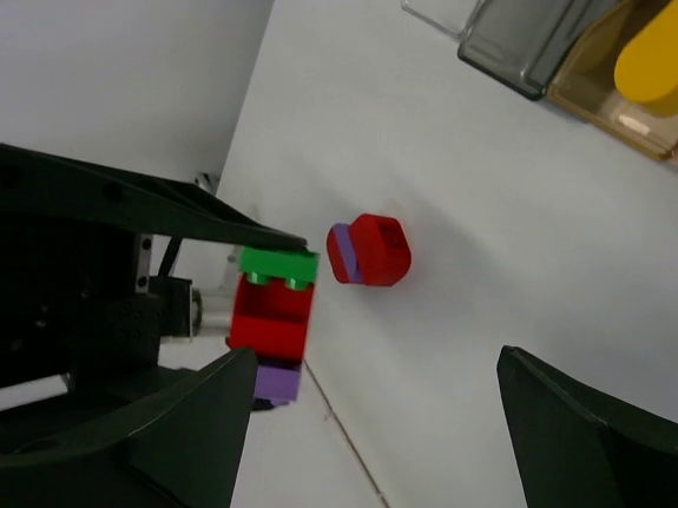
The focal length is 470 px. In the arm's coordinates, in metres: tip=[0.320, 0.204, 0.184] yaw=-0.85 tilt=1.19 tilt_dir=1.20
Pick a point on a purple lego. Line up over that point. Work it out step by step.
Purple lego: at (342, 229)
Spot straight below the gripper: (629, 347)
Gap right in the picture ≈ -0.245 m
Gap up in the picture ≈ 0.113 m
Picture right, in the arm's axes = (cos(yaw), sin(yaw)) = (cos(-0.85), sin(-0.85)) = (0.660, -0.751)
Picture up, in the arm's axes = (-sin(yaw), cos(yaw)) = (0.751, 0.660)
Move = gap right * picture right + gap up * picture up = -0.245 * (0.660, -0.751) + 0.113 * (0.751, 0.660) = (-0.077, 0.259) m
New position = tip + move = (0.320, 0.204) + (-0.077, 0.259) = (0.243, 0.463) m
Length of the move = sqrt((-0.077)^2 + 0.259^2) = 0.270 m
Lined up already (within 0.02 m)? 0.270 >= 0.02, so no
